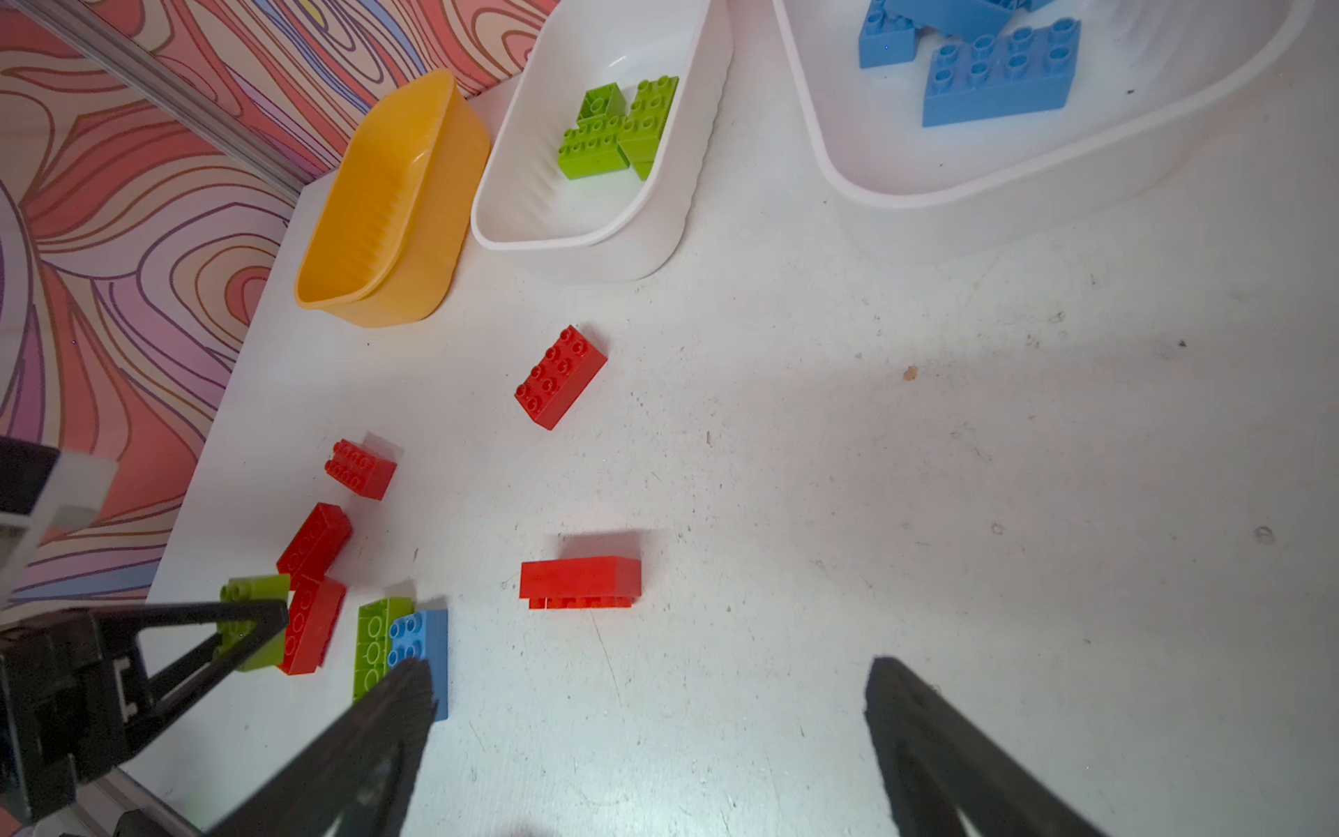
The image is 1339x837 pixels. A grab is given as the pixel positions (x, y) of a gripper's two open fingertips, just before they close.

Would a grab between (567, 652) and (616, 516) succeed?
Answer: Yes

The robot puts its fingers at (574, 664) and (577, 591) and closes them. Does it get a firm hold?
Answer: No

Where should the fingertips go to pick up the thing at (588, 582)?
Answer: [[589, 630], [591, 543]]

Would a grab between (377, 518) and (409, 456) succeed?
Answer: No

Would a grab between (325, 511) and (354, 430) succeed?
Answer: No

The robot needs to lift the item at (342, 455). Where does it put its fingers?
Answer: [[351, 501], [379, 441]]

